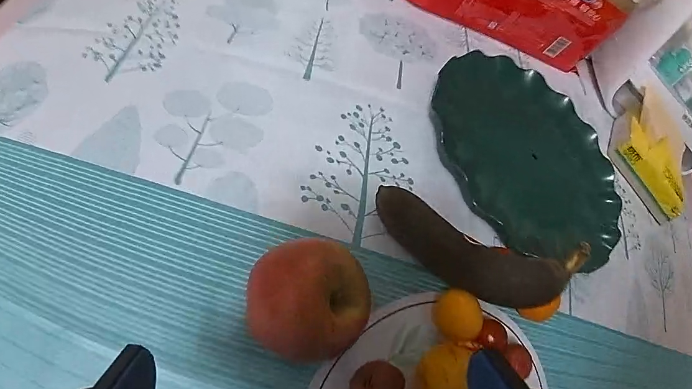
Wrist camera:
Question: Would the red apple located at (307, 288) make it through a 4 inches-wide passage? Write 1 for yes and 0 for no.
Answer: 1

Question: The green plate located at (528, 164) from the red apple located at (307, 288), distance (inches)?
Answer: 10.6 inches

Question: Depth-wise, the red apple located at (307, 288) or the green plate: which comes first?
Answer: the red apple

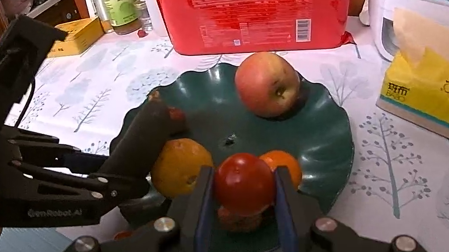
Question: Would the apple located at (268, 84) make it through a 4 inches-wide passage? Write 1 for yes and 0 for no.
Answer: 1

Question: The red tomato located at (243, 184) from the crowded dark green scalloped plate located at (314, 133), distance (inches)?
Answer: 6.8 inches

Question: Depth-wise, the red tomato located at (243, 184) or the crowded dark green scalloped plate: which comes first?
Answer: the red tomato

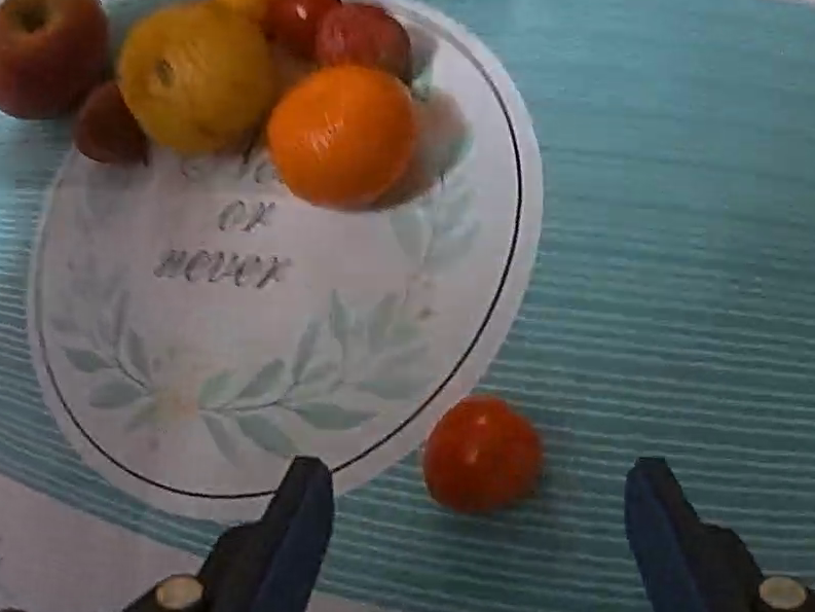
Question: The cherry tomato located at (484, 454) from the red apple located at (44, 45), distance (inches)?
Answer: 9.2 inches

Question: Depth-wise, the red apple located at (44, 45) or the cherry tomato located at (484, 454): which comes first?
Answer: the cherry tomato

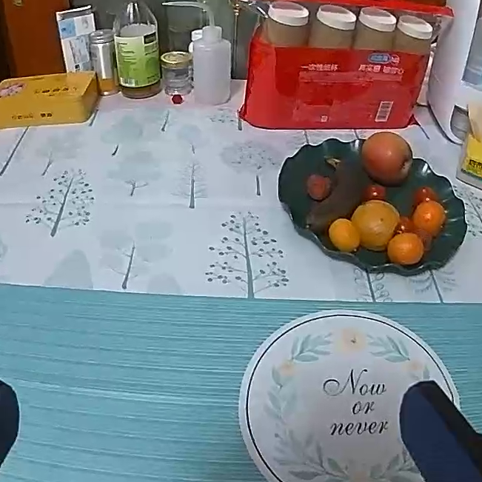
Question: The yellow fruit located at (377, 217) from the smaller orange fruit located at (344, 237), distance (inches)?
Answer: 1.7 inches

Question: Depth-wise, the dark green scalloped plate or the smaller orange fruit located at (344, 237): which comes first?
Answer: the smaller orange fruit

